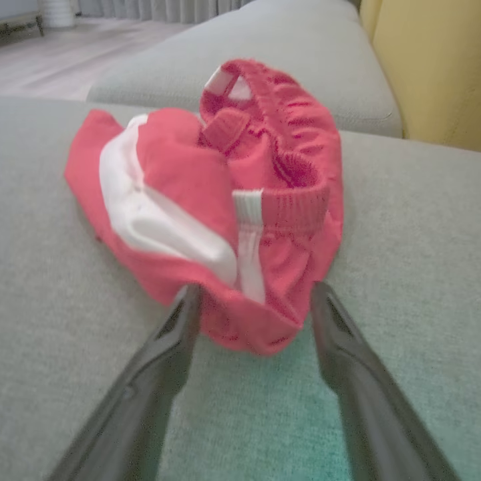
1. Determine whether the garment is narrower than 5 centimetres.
No.
